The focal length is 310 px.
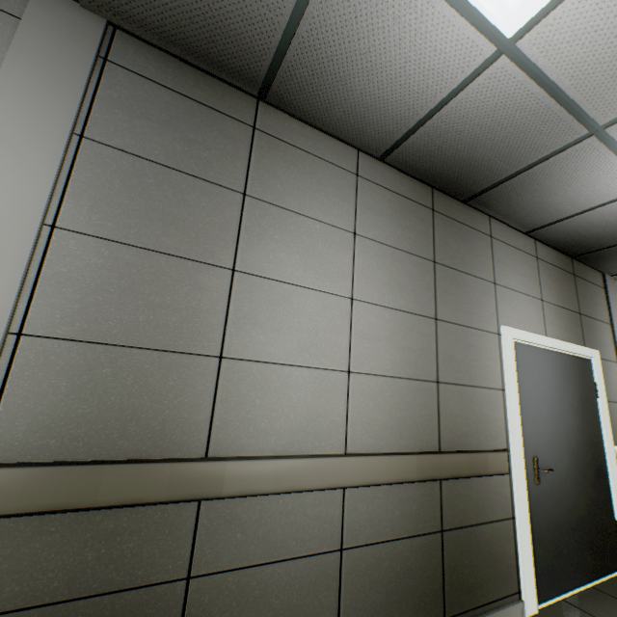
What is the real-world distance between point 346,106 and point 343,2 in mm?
561

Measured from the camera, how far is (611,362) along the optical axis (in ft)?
12.5

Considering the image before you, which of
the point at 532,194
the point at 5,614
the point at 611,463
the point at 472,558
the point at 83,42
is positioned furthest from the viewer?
the point at 611,463

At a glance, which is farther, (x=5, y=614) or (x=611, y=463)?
(x=611, y=463)

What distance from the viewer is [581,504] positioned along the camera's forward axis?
9.50 feet

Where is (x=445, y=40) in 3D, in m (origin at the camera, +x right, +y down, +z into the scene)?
(0.71, -1.39, 1.60)

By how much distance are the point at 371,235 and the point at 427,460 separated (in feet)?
5.27

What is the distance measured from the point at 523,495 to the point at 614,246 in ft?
9.59

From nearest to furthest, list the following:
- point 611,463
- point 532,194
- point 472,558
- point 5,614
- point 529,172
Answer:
point 5,614, point 472,558, point 529,172, point 532,194, point 611,463

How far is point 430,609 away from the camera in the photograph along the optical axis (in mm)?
1925

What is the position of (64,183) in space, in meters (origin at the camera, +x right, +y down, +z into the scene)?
(-1.13, -0.58, 1.43)

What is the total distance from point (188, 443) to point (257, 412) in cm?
36

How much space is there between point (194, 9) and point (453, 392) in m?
2.87

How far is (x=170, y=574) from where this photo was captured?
1342 mm

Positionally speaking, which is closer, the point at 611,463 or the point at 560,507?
the point at 560,507

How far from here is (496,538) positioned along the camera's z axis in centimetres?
231

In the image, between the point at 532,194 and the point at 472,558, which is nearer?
the point at 472,558

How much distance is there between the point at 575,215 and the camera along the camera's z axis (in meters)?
2.96

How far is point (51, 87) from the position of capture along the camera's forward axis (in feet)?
4.75

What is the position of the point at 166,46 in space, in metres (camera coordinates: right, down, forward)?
(-0.80, -1.47, 1.73)

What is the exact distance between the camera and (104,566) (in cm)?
125

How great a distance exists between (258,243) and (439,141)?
5.02 ft

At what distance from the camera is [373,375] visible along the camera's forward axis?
2055 millimetres
